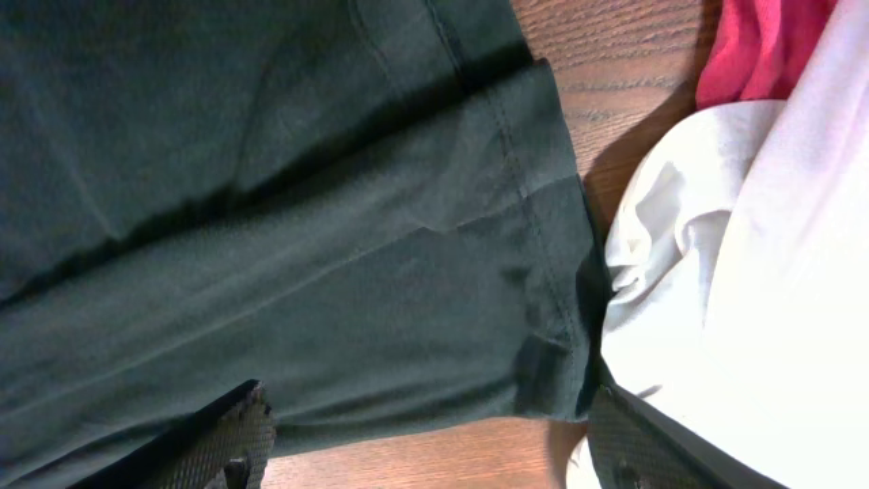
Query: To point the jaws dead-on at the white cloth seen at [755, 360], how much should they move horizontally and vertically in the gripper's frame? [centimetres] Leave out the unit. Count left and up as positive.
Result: (-11.3, -3.0)
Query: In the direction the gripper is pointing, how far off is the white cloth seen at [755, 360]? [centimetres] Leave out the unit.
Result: 5.1
